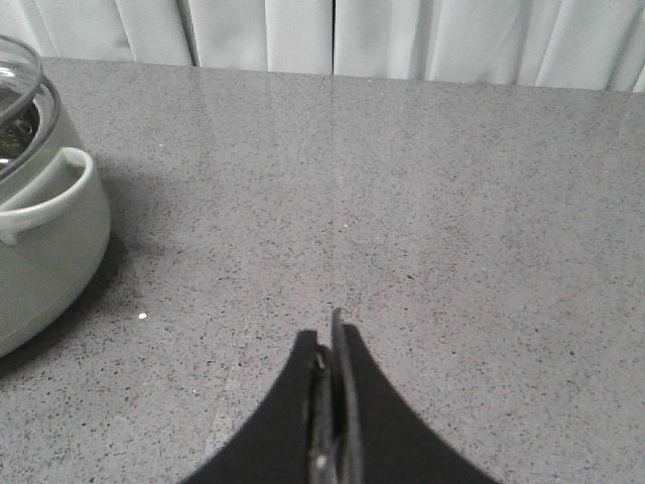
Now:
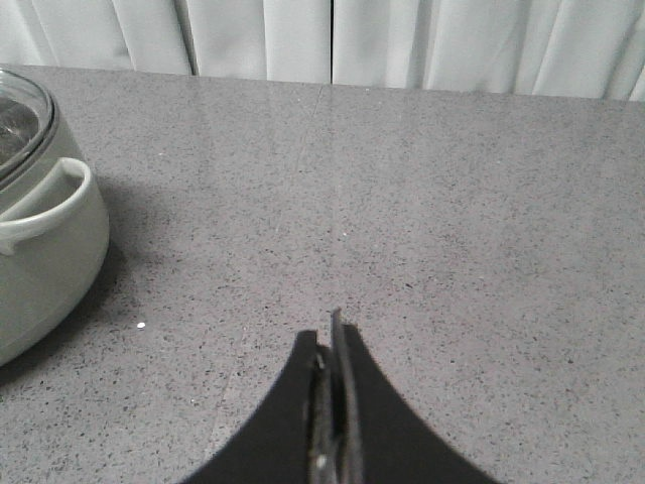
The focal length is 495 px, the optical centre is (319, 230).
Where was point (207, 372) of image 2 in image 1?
[208, 363]
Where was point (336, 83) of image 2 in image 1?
[337, 74]
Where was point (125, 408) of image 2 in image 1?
[126, 399]
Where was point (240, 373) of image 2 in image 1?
[241, 364]
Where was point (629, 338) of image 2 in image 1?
[630, 330]
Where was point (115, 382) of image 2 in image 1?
[116, 373]
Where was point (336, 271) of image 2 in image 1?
[337, 263]
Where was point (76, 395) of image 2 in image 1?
[77, 386]
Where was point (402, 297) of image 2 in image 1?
[403, 289]
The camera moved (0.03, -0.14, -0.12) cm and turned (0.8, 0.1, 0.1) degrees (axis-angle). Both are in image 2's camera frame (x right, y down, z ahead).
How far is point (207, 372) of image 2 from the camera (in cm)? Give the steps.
Match in image 1: (208, 363)
Lens distortion: small
With the camera's turn undone = (208, 363) rotated by (-0.8, -0.1, -0.1) degrees = (207, 371)
Shift in y = 371 − 372 = -1 px, too small to triangulate
Depth ≈ 35.0 cm
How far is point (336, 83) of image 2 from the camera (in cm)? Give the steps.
Match in image 1: (337, 74)
Lens distortion: small
With the camera's turn undone = (337, 74) rotated by (-0.8, -0.1, -0.1) degrees = (336, 82)
Shift in y = 82 − 83 = -1 px, too small to triangulate
Depth ≈ 68.7 cm
